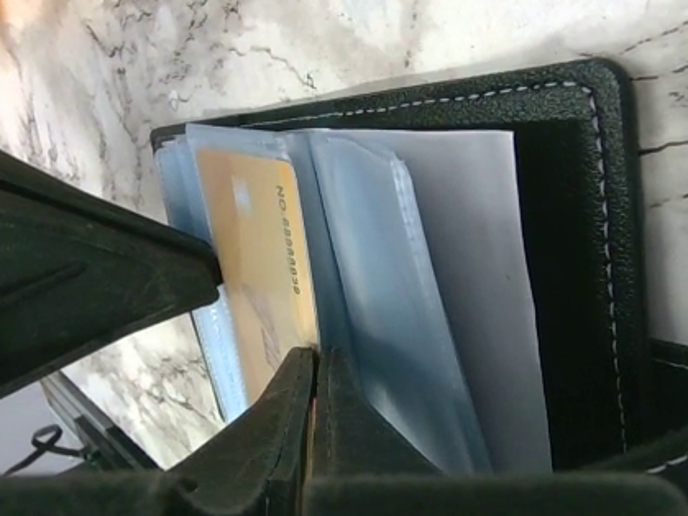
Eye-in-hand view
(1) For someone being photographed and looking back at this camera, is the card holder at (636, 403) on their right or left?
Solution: Left
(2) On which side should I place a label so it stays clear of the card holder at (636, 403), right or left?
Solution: Left
